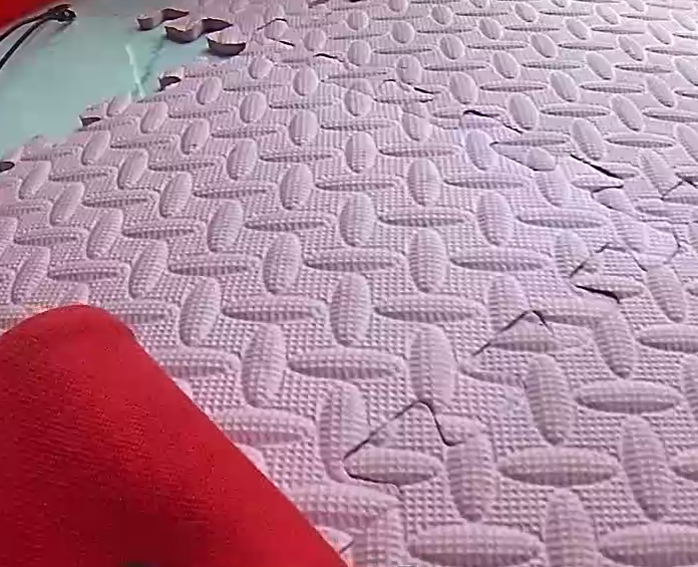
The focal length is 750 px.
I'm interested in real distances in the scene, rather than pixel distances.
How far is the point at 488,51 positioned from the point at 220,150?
0.550 ft

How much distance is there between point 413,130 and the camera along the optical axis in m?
0.350

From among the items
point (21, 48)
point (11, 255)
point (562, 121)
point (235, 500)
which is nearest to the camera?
point (235, 500)

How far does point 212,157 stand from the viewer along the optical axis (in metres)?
0.348

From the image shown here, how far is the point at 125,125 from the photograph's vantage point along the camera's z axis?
387 millimetres

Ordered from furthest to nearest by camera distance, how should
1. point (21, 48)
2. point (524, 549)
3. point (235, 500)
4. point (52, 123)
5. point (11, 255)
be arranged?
point (21, 48) → point (52, 123) → point (11, 255) → point (524, 549) → point (235, 500)

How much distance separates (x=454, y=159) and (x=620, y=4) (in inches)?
9.26

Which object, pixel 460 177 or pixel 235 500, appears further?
pixel 460 177

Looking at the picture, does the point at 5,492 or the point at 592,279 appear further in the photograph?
the point at 592,279

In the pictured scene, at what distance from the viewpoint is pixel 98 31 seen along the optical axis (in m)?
0.535

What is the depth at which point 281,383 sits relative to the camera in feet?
0.772

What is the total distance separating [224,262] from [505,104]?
6.69 inches

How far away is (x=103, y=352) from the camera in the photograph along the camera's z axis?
0.562 ft

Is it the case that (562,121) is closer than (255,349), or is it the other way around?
(255,349)

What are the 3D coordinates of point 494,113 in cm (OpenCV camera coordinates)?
(7.2, -8.5, 35.8)

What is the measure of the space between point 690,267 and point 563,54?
0.600 ft

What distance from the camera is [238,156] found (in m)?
0.345

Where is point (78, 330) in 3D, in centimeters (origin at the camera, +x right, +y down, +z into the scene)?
(-6.6, 1.0, 17.4)

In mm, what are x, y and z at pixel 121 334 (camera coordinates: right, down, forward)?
(-56, 12, 179)

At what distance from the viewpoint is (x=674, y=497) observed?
193mm

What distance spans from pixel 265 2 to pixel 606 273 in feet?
1.122

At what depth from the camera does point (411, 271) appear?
272 mm
